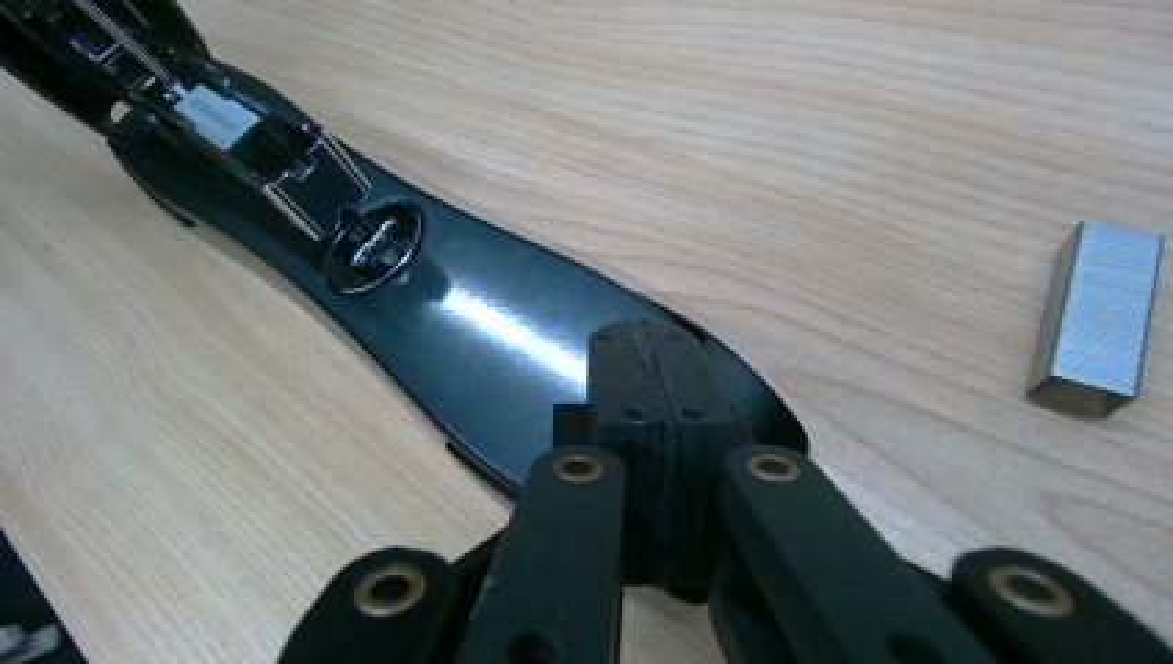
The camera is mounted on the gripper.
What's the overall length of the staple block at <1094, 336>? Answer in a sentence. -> Physically, the staple block at <1094, 336> is about 37 mm in length.
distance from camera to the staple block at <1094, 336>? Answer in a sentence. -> The staple block at <1094, 336> sits 105 mm from the camera.
